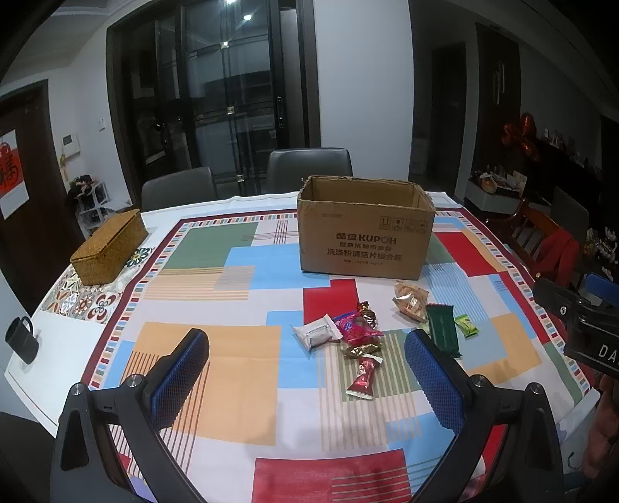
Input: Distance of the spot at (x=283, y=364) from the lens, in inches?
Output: around 12.4 inches
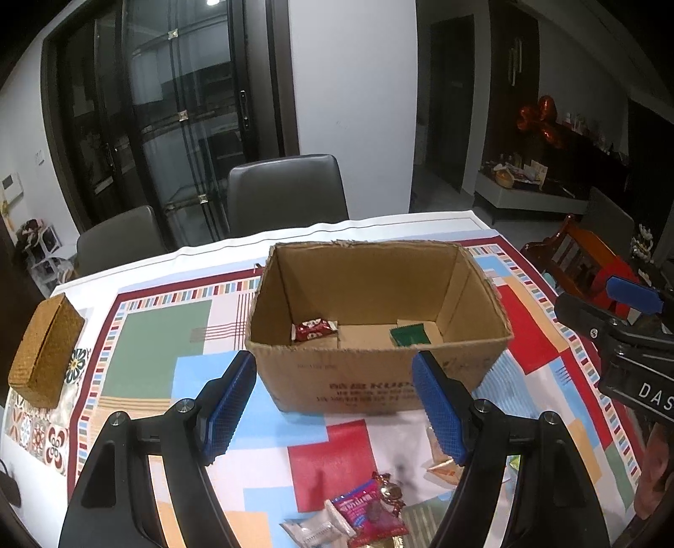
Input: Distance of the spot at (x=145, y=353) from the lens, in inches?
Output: around 14.1 inches
